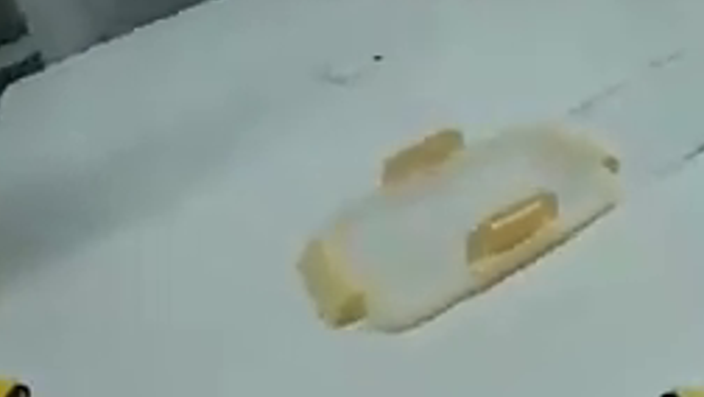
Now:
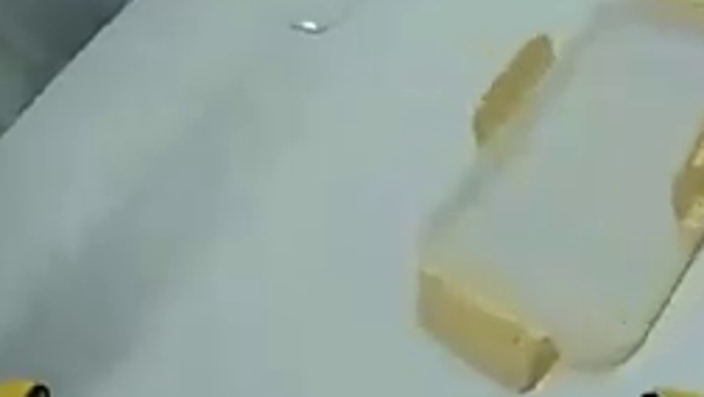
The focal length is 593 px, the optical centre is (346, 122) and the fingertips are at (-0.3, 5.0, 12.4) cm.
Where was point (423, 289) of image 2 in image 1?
[309, 248]
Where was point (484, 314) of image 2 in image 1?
[334, 275]
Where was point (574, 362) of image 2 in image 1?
[373, 321]
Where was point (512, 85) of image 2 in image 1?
[422, 155]
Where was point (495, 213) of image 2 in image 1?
[374, 227]
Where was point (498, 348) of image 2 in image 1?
[331, 296]
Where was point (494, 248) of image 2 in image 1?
[360, 245]
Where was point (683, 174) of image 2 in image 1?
[478, 231]
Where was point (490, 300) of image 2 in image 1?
[341, 269]
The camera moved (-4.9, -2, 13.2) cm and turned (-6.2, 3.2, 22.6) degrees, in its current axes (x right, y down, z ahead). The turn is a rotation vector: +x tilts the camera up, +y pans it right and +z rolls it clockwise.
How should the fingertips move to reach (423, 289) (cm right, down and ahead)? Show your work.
Same point in image 1: (309, 248)
Lens distortion: small
Corrected for the turn = (309, 248) rotated by (6.2, -3.2, -22.6) degrees = (316, 195)
Disparity in x = 316 - 423 = -107 px
Pixels from centre = 316 - 346 = -30 px
Depth = (focal length · move right - pixels from centre · move ahead) / disparity = (593 · (-4.9) - (-30) · 13.2) / (-107) = (-2905.7 - (-396)) / (-107) = -2509.7 / (-107) = 23.5 cm
Right of the camera ≈ 3.1 cm
Down from the camera ≈ 6.8 cm
From the fingertips = (right, down, depth) - fingertips = (3.1, 6.8, 23.5) - (-0.3, 5.0, 12.4) = (3.4, 1.8, 11.1) cm
If I closed now, would that point be between the fingertips? no
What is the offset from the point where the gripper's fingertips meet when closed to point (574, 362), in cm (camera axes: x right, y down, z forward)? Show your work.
Same point in image 1: (373, 321)
Lens distortion: too large to triangulate
Estimated depth ≈ 18.4 cm
Right of the camera ≈ 8.0 cm
Down from the camera ≈ 8.4 cm
From the fingertips = (right, down, depth) - fingertips = (8.0, 8.4, 18.4) - (-0.3, 5.0, 12.4) = (8.3, 3.4, 6.0) cm
If I closed now, would that point be between the fingertips? no
